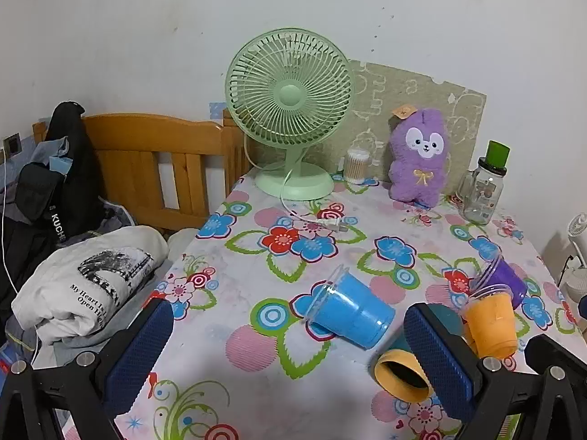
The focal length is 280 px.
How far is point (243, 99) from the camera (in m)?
0.432
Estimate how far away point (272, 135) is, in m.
0.467
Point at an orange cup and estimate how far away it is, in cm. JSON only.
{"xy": [489, 326], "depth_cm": 24.2}
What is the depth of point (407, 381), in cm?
23.6
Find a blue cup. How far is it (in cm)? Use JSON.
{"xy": [349, 314], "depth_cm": 26.3}
